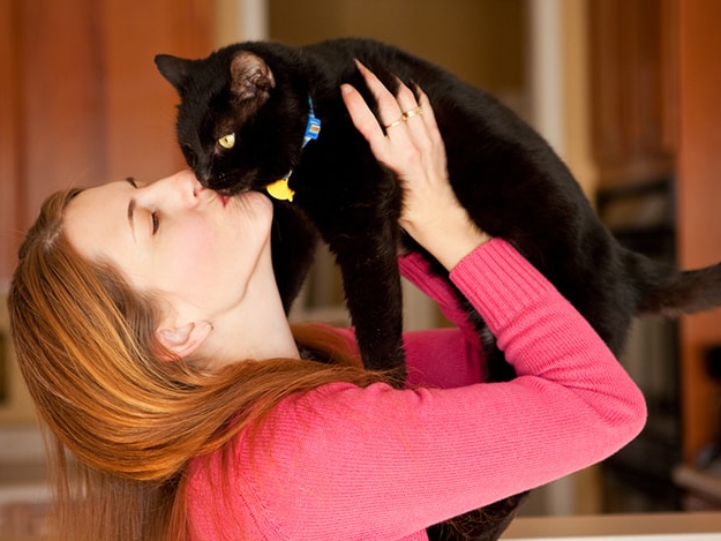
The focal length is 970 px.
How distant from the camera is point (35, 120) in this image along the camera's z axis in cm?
262

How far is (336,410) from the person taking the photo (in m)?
0.87

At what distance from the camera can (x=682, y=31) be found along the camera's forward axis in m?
2.53

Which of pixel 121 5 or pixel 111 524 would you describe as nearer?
pixel 111 524

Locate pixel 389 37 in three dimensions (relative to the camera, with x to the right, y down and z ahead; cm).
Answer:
(15, -124, 516)

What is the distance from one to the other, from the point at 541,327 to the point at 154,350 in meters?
0.40

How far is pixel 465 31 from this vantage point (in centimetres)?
518

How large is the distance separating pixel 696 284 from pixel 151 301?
0.69m

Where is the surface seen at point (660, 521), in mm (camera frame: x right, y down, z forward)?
(377, 316, 1219)

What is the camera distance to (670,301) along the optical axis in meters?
1.26

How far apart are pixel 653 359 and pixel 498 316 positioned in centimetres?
191

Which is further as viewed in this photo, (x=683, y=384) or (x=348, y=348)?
(x=683, y=384)

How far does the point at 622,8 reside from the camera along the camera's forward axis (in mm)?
2902

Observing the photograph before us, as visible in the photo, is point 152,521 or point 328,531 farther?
point 152,521

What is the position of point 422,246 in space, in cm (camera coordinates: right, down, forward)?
(7, -3, 114)

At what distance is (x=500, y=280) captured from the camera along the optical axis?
3.18 ft

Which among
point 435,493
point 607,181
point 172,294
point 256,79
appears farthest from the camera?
point 607,181

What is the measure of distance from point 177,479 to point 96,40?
188 cm

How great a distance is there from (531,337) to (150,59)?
1.95 metres

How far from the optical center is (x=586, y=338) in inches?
36.5

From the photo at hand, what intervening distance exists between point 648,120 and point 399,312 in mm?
1769

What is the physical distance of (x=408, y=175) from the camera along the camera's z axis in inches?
44.3

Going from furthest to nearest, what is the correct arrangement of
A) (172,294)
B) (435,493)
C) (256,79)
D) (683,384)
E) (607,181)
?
1. (607,181)
2. (683,384)
3. (256,79)
4. (172,294)
5. (435,493)
